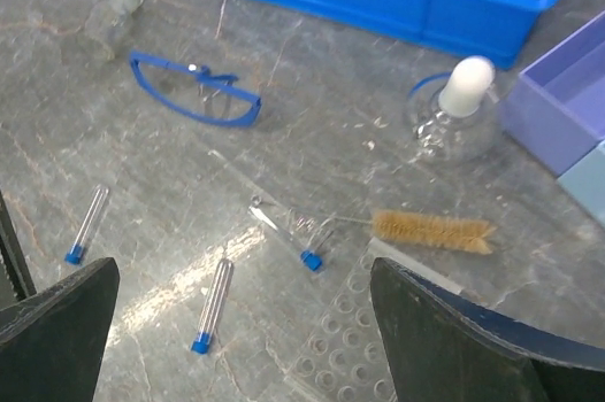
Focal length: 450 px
Which half of the photo, right or left, would you crop off to get rid of the stoppered flask? -> Right.
If you faced the camera, which of your ears, right or left, would be farther from the stoppered flask? -> Right.
